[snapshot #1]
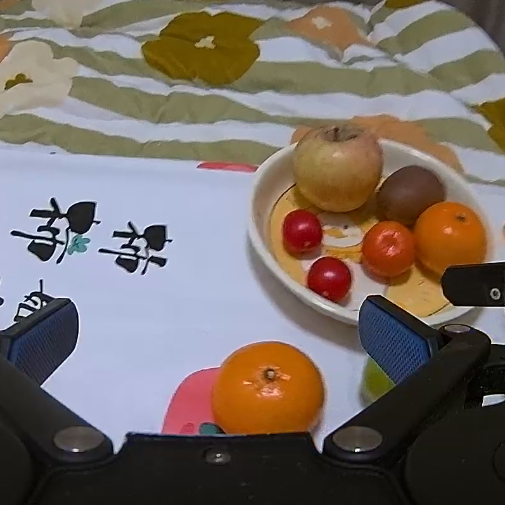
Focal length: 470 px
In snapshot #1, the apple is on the right.
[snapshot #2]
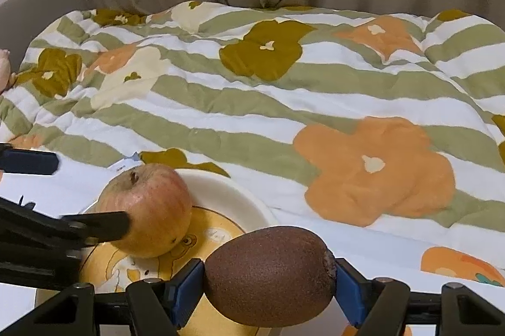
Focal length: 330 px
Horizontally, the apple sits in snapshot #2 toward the left.
